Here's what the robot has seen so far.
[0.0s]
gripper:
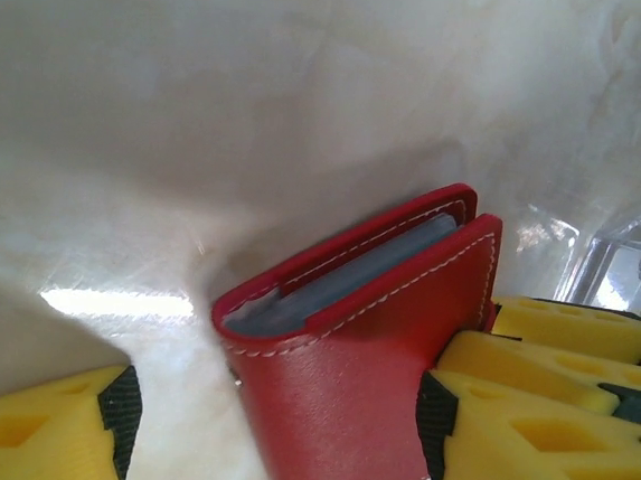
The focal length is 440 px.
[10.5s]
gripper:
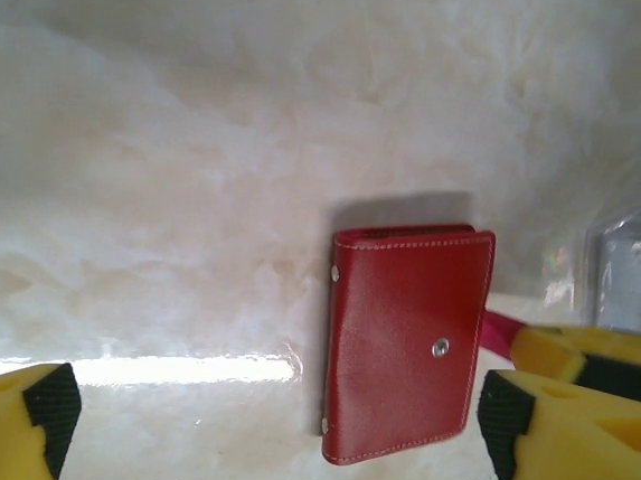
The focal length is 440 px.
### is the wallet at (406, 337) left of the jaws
no

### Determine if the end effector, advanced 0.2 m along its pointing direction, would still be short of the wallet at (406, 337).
no

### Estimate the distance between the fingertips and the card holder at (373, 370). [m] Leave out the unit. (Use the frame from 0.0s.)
0.025

